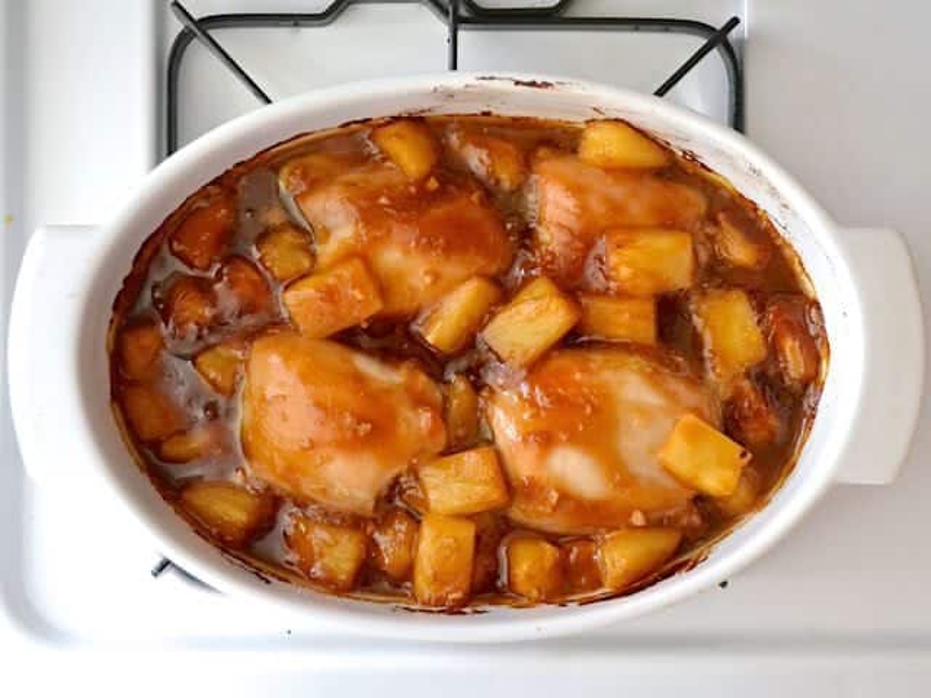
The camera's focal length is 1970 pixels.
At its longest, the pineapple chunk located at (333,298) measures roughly 37 mm.
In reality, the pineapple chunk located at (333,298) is 25 mm wide.
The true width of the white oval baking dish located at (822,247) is 226 mm.
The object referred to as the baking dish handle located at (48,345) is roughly 100 mm long.
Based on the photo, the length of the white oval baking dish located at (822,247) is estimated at 359 mm.
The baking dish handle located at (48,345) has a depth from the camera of 771 mm.
